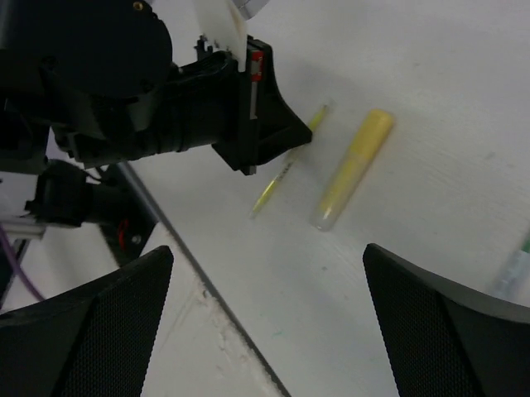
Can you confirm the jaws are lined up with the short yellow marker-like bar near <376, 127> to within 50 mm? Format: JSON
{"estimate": false}
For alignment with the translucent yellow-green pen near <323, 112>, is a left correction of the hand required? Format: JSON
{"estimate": false}
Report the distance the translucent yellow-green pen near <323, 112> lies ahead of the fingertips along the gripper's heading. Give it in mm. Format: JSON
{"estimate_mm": 201}
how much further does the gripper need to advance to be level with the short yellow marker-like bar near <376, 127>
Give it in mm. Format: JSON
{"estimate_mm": 146}
